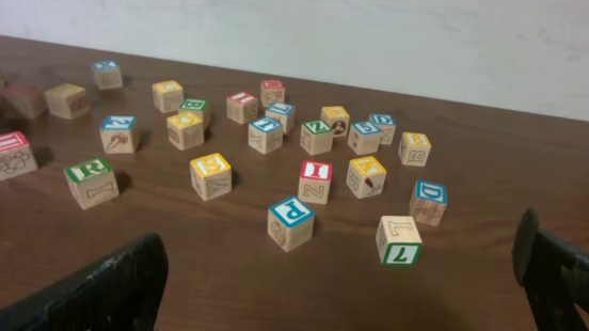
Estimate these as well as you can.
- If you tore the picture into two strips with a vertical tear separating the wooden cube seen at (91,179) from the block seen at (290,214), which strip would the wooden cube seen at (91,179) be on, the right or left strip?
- left
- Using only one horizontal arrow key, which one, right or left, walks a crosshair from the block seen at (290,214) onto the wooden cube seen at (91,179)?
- left
